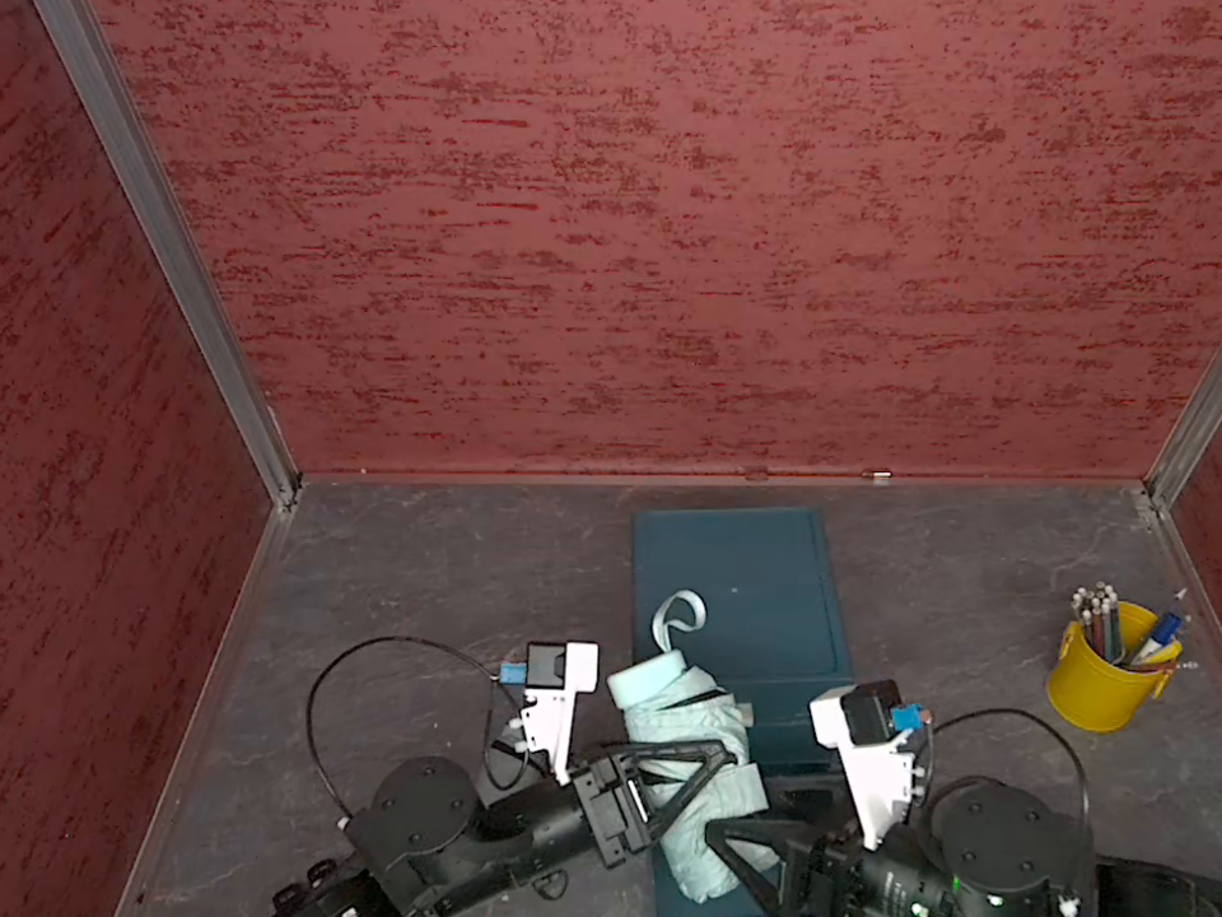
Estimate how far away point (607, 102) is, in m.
0.876
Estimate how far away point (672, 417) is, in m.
1.186
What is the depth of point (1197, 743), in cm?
99.5
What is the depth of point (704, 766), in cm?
60.8
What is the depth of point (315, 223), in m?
0.981
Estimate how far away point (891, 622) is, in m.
1.098
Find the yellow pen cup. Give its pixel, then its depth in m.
(1136, 623), 0.977 m
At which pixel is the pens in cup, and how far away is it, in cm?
(1099, 605), 89.4 cm
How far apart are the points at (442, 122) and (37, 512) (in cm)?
51.3
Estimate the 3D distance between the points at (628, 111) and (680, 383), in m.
0.343
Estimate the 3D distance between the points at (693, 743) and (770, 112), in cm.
62.4
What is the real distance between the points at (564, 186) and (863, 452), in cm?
52.0
